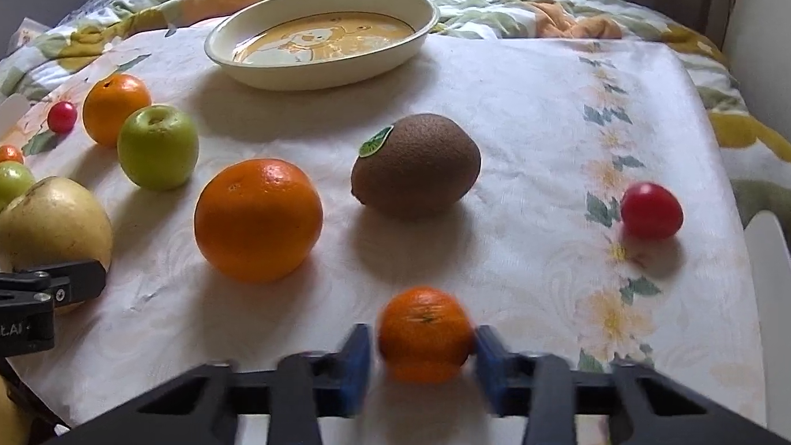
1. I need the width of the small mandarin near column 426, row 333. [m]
0.030 meters
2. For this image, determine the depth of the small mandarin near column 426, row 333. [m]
0.126 meters
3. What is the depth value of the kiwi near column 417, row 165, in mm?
181 millimeters
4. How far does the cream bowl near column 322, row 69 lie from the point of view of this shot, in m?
0.253 meters
